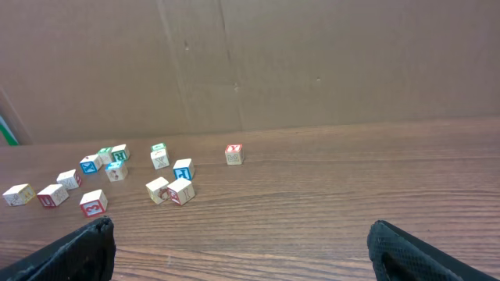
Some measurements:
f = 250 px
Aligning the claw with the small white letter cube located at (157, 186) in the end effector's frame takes 15.4 centimeters left and 17.8 centimeters down.
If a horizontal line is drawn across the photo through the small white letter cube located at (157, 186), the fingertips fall below it.
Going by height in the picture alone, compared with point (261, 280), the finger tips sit higher.
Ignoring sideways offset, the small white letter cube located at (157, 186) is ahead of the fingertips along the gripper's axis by 28.1 centimeters.
